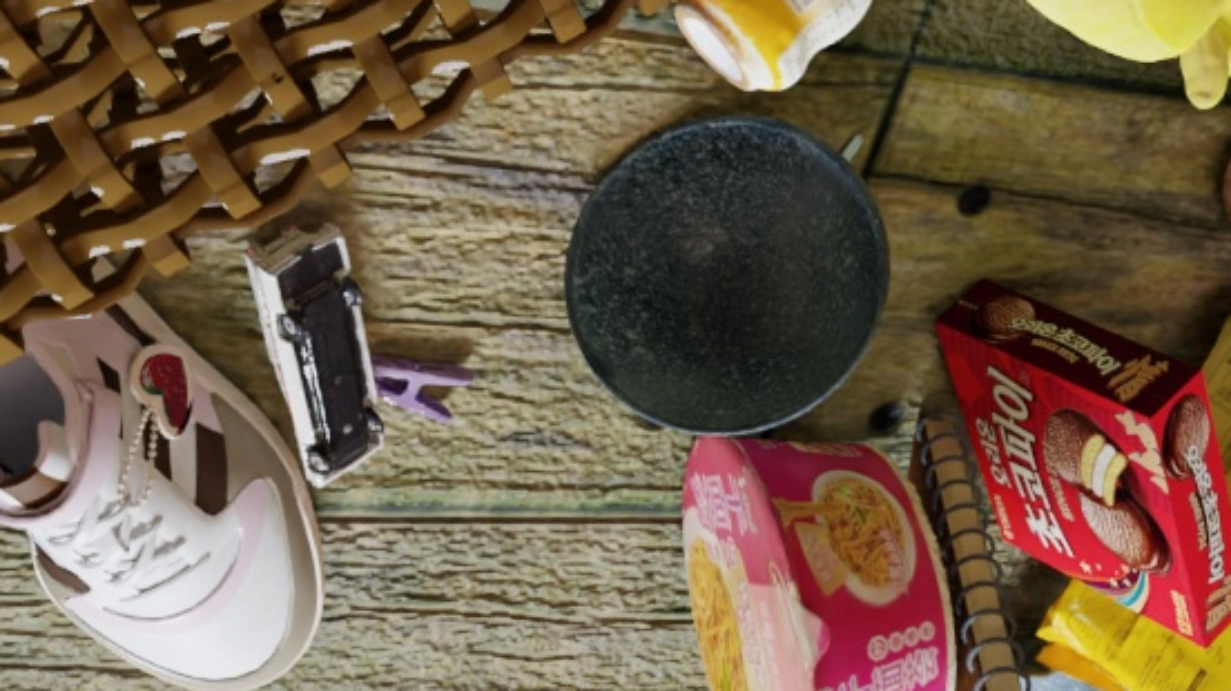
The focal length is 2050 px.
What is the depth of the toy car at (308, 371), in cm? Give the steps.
Edge pixels: (293, 228), (349, 470)
Real size ≈ 10.1 cm
Apparent size = √((349 − 293)² + (470 − 228)²) = 248 px
Distance = focal length × real size / apparent size = 2050 × 10.1 / 248 = 83.5 cm
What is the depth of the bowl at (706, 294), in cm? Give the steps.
Edge pixels: (563, 276), (889, 276)
Real size ≈ 13.8 cm
Apparent size = 889 − 563 = 326 px
Distance = focal length × real size / apparent size = 2050 × 13.8 / 326 = 86.8 cm
